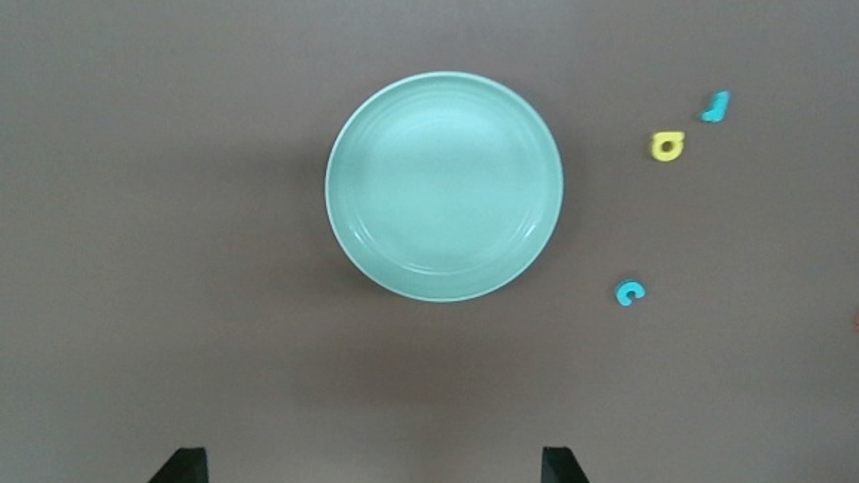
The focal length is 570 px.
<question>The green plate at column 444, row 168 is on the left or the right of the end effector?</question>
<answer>Right.</answer>
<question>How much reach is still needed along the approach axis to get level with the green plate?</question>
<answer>329mm.</answer>
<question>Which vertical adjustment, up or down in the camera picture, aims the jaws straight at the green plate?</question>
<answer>Up.</answer>
